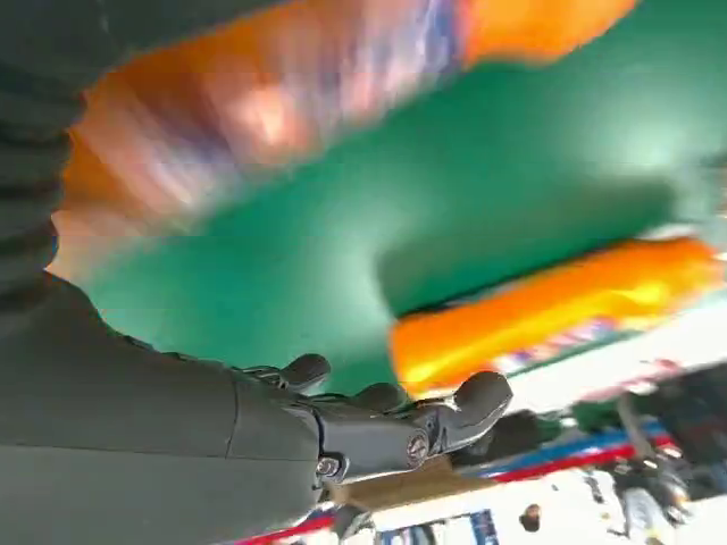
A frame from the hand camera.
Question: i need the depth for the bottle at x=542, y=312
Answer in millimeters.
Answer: around 402 millimeters

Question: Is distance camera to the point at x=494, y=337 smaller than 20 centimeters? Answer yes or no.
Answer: no

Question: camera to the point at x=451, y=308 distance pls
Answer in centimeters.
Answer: around 43.0 centimeters

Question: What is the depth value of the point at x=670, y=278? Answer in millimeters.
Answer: around 384 millimeters

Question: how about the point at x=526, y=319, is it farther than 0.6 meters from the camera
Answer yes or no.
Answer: no

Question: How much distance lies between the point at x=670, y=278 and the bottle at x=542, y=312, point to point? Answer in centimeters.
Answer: around 10.6 centimeters

